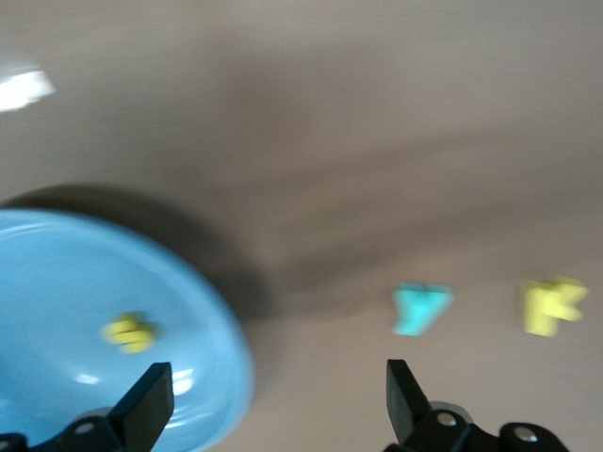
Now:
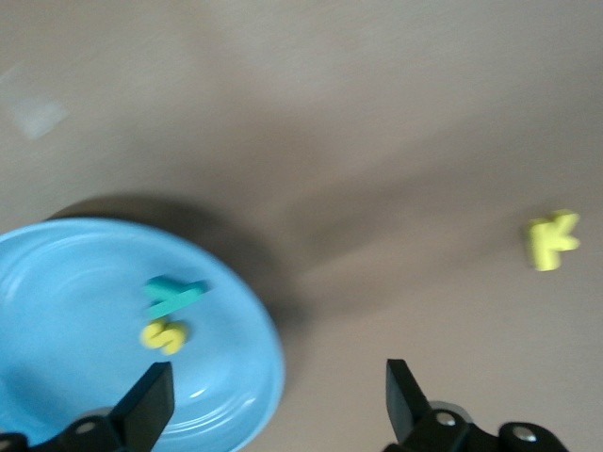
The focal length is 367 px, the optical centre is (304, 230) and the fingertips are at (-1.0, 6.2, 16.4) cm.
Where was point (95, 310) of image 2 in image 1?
[56, 297]
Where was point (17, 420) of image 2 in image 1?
out of view
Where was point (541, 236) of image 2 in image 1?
[538, 300]
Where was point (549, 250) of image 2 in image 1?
[544, 315]
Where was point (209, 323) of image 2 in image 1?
[173, 325]
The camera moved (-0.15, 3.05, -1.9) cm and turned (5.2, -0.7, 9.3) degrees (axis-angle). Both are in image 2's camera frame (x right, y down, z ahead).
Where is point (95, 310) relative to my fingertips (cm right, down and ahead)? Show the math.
In image 1: (56, 297)
Lens distortion: small
Without the rotation = (56, 297) rotated by (-5.2, 0.7, -9.3) degrees = (73, 371)
Shift in y = 371 - 310 = 61 px
Pixels from centre = 371 - 230 = 141 px
Depth = (focal length * move down - pixels from centre * move ahead) / shift = (367 * 3.05 - 141 * (-1.9)) / 61 = (1119.35 - (-267.9)) / 61 = 1387.25 / 61 = 22.7 cm
Right of the camera = (x - centre x) * depth / focal length = (95 - 304) * 22.7 / 367 = -12.9 cm
Down from the camera = (y - centre y) * depth / focal length = (310 - 230) * 22.7 / 367 = 4.9 cm
Offset = (right, down, depth) - fingertips = (-12.9, 4.9, 22.7) - (-1.0, 6.2, 16.4) = (-11.9, -1.3, 6.3) cm
Would closing now pinch that exact spot? no
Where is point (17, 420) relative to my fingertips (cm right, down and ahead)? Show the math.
In image 1: out of view, so can't triangulate
Estimated depth ~ 23.9 cm
Right of the camera ~ -18.9 cm
Down from the camera ~ 12.5 cm
Offset = (right, down, depth) - fingertips = (-18.9, 12.5, 23.9) - (-1.0, 6.2, 16.4) = (-17.9, 6.3, 7.5) cm
Would closing now pinch that exact spot? no
